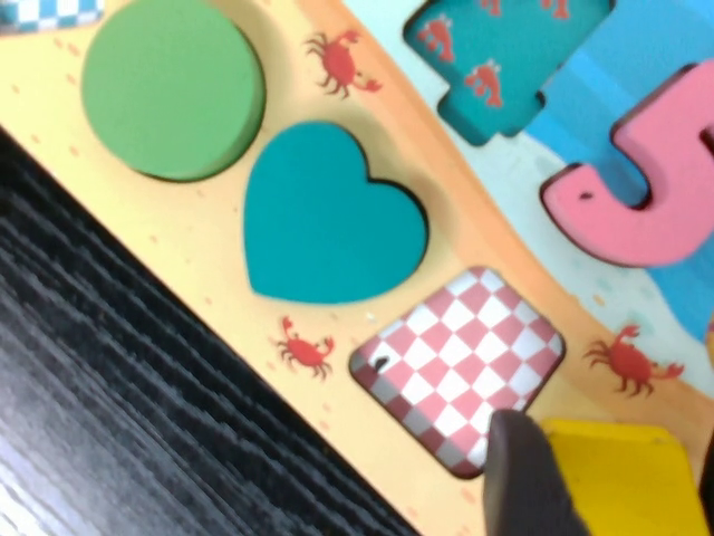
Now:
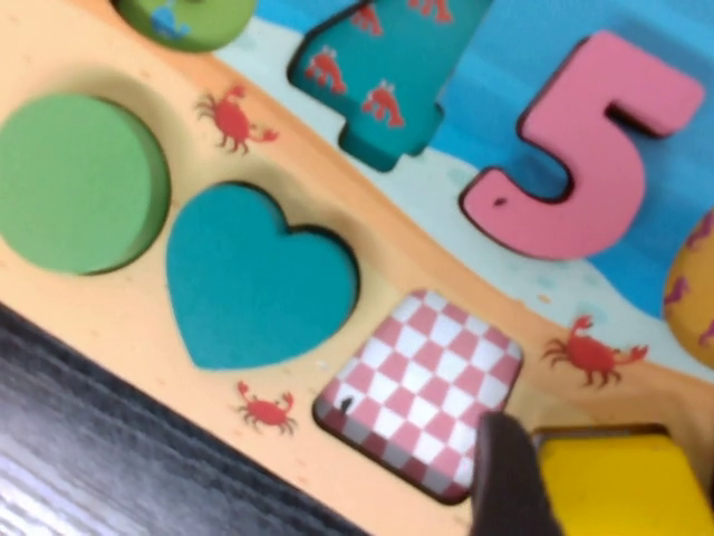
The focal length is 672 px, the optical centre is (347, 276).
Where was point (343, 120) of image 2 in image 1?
[446, 87]
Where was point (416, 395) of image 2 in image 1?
[450, 369]
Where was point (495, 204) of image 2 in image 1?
[581, 198]
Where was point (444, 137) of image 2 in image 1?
[540, 126]
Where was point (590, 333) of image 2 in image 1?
[635, 342]
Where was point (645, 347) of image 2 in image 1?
[681, 367]
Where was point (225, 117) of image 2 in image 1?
[334, 58]
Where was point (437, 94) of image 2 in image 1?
[542, 83]
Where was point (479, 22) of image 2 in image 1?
[596, 26]
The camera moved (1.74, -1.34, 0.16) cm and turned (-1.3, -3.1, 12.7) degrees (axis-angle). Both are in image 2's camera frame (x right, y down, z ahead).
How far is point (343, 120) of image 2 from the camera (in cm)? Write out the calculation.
In image 1: (446, 87)
Lens distortion: small
Corrected for the turn = (446, 87) rotated by (1.3, 3.1, -12.7) degrees = (437, 48)
Parallax in x = 437 − 343 = 94 px
Pixels from centre = 437 − 347 = 90 px
Depth = (focal length × move right − pixels from centre × move ahead) ÷ parallax = (672 × 1.74 − 90 × 0.16) ÷ 94 = (1169.28 − 14.4) ÷ 94 = 1154.88 ÷ 94 = 12.3 cm
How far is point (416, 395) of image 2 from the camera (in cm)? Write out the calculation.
In image 1: (450, 369)
Lens distortion: small
Corrected for the turn = (450, 369) rotated by (1.3, 3.1, -12.7) degrees = (503, 325)
Parallax in x = 503 − 416 = 87 px
Pixels from centre = 503 − 347 = 156 px
Depth = (focal length × move right − pixels from centre × move ahead) ÷ parallax = (672 × 1.74 − 156 × 0.16) ÷ 87 = (1169.28 − 24.96) ÷ 87 = 1144.32 ÷ 87 = 13.2 cm
